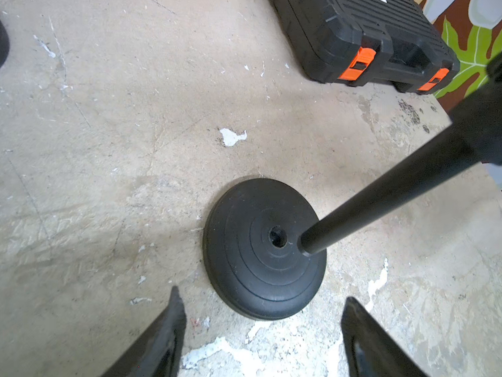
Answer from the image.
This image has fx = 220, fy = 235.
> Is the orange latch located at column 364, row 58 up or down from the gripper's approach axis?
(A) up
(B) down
(A)
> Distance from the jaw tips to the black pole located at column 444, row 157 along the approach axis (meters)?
0.017 meters
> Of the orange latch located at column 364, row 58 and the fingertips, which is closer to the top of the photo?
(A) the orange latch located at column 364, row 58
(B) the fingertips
(A)
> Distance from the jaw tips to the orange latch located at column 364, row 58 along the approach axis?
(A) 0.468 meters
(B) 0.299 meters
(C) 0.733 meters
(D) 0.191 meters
(B)
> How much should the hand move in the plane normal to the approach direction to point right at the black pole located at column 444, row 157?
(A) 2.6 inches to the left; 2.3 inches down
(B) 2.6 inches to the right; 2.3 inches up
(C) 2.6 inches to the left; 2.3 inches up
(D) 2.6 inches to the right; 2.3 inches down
(B)
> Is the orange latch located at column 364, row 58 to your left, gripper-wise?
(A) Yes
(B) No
(B)
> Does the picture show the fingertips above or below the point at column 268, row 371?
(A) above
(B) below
(A)
